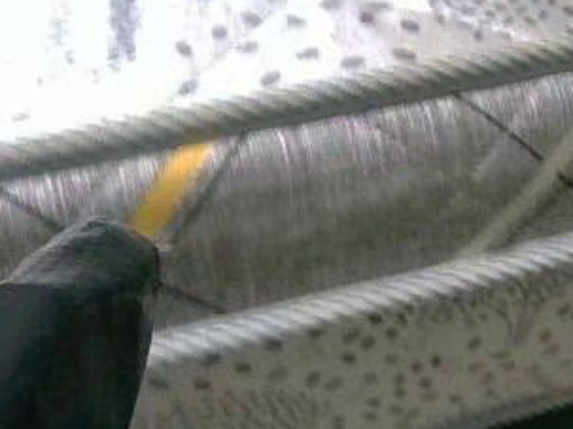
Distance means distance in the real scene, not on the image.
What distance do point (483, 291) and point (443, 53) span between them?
8.9 centimetres

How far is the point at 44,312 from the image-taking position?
0.233ft

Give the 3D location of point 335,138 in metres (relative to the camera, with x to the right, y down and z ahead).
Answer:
(0.016, -0.024, 0.250)

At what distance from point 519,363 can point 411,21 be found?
6.31 inches

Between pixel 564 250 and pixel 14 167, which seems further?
pixel 564 250

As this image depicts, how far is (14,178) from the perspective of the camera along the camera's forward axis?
23.9 cm

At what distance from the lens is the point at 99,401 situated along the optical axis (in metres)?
0.081

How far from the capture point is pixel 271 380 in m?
0.294

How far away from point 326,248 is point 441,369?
0.319 feet

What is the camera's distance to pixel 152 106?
25.6cm

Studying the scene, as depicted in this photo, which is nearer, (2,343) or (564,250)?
(2,343)

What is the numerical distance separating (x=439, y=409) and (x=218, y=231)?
0.534 feet

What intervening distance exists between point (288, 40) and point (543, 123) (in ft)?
0.309

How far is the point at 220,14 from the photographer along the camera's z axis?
0.953ft

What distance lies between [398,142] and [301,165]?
0.108ft

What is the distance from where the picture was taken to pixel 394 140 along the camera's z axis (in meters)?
0.253

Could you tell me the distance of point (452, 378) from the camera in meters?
0.333

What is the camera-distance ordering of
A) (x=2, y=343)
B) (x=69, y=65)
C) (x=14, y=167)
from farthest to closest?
(x=69, y=65) > (x=14, y=167) > (x=2, y=343)

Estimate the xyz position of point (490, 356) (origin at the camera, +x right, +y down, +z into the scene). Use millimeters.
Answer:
(88, 61, 325)

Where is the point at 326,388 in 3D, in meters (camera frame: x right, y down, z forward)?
(0.016, 0.070, 0.310)

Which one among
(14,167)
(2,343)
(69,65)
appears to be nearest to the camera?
(2,343)

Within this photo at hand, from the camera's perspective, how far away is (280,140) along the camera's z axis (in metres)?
0.248
